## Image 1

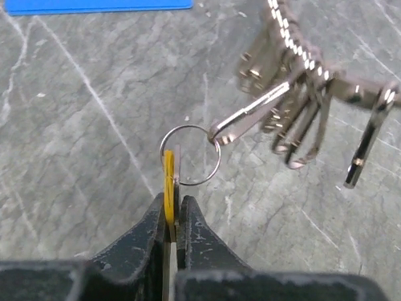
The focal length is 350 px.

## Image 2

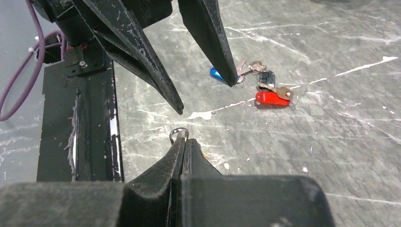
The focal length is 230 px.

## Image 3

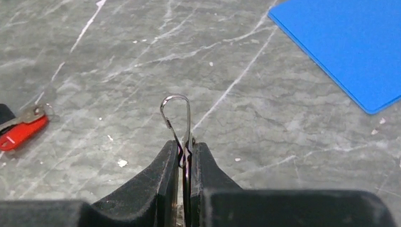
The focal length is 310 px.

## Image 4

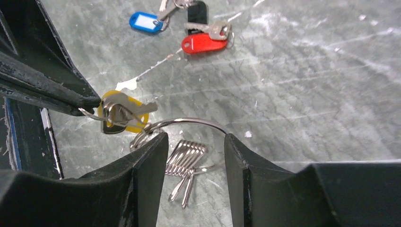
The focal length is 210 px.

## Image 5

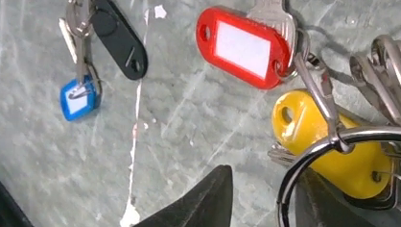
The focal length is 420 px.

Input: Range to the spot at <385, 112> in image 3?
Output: Roughly 266 mm.
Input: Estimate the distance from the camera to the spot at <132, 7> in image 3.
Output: Roughly 375 mm.
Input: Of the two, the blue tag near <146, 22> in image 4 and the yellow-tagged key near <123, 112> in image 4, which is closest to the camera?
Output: The yellow-tagged key.
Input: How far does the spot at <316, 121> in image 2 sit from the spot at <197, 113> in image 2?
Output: Roughly 164 mm.
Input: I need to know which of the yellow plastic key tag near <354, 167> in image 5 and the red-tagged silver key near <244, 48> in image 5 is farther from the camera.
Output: The red-tagged silver key.
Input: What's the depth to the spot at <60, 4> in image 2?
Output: Roughly 350 mm.
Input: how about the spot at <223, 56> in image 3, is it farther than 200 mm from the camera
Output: Yep.
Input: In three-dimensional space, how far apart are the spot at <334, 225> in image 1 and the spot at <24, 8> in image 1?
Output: Roughly 298 mm.
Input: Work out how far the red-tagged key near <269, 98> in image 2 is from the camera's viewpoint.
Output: Roughly 332 mm.
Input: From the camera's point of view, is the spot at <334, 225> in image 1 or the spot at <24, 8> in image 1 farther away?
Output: The spot at <24, 8> in image 1.
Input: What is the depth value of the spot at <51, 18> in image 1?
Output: Roughly 290 mm.
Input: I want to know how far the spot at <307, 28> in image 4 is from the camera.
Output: Roughly 193 mm.
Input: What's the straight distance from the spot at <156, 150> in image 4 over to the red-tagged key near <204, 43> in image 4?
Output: Roughly 139 mm.
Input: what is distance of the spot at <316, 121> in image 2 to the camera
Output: Roughly 316 mm.
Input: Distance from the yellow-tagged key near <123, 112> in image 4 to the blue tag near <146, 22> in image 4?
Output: Roughly 167 mm.
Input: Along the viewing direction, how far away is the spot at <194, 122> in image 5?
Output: Roughly 191 mm.
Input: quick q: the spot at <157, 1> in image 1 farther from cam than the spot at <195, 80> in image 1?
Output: Yep.
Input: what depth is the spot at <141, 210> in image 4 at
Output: Roughly 86 mm.
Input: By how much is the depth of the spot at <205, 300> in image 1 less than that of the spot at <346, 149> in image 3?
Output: 220 mm.
